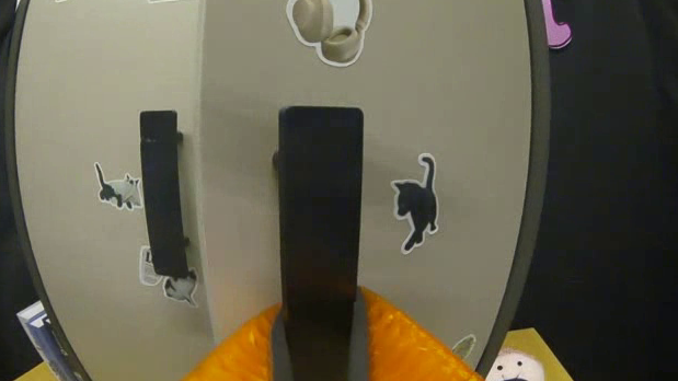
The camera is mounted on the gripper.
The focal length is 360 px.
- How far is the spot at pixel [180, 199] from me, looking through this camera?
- Around 155 mm.
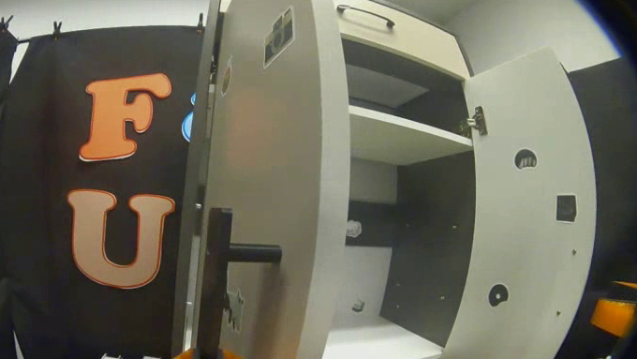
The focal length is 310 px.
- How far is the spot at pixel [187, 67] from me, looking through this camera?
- Around 849 mm.
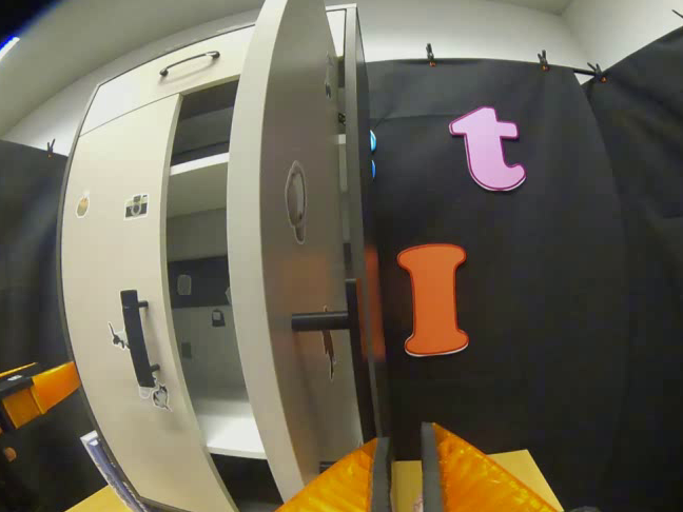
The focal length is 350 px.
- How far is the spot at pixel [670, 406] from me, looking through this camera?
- Around 300 mm.
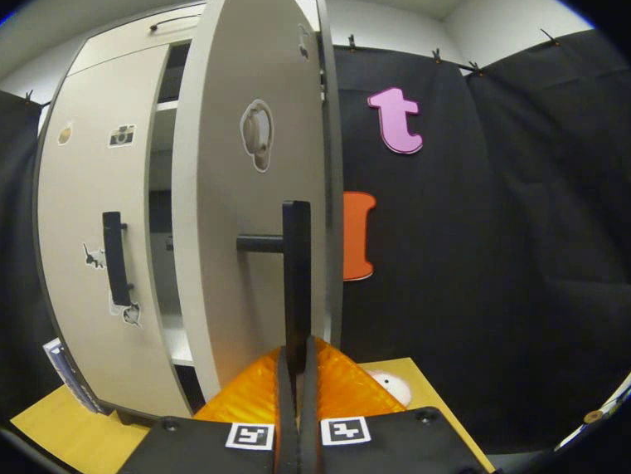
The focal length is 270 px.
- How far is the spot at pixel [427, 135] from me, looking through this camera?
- Around 497 mm.
